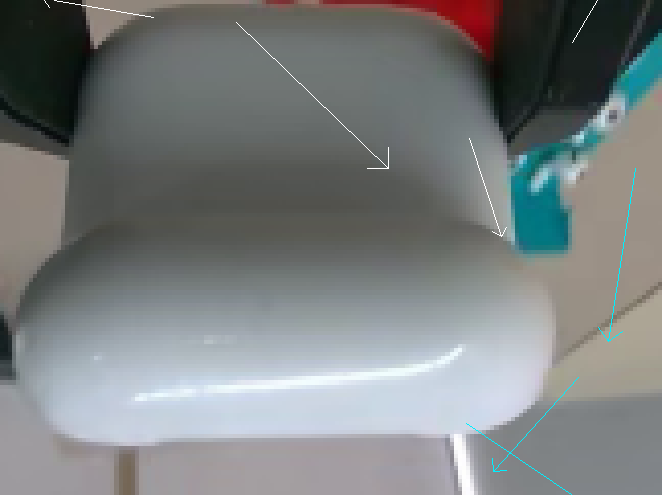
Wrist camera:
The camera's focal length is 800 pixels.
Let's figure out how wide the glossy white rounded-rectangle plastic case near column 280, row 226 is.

About 1.8 in.

